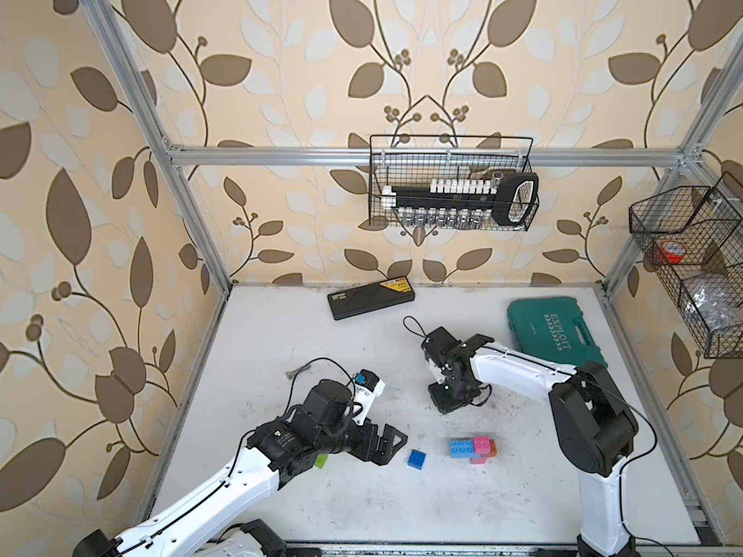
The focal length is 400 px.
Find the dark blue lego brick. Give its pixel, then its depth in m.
(417, 458), 0.880 m
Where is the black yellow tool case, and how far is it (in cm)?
(353, 301), 116.7 cm
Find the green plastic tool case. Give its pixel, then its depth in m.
(556, 328), 1.058 m
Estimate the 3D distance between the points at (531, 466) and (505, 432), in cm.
9.0
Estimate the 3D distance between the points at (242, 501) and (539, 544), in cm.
58.7
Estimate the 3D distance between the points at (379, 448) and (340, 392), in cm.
14.4
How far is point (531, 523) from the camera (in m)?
0.816
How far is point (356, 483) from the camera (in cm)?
86.7
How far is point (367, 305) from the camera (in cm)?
116.0
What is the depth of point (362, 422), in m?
0.694
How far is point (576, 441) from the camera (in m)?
0.535
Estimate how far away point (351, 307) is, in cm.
115.9
